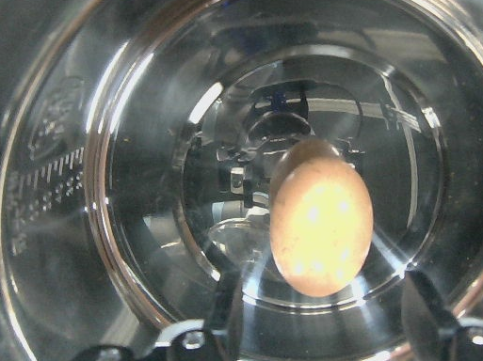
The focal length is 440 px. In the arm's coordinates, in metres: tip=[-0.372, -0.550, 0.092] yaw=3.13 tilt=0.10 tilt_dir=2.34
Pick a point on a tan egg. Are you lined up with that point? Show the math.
Tan egg: at (321, 211)
Where the gripper would land: (321, 293)
Gap right in the picture ≈ 0.000 m
Gap up in the picture ≈ 0.032 m
Picture right, in the arm's axes = (cos(yaw), sin(yaw)) = (cos(3.13), sin(3.13)) = (-1.000, 0.012)
Picture up, in the arm's axes = (-sin(yaw), cos(yaw)) = (-0.012, -1.000)
Move = gap right * picture right + gap up * picture up = 0.000 * (-1.000, 0.012) + 0.032 * (-0.012, -1.000) = (0.000, -0.032) m
Goal = tip + move = (-0.372, -0.550) + (0.000, -0.032) = (-0.372, -0.582) m
Length of the move = sqrt(0.000^2 + (-0.032)^2) = 0.032 m
Lined up (within 0.02 m)? 0.032 >= 0.02, so no
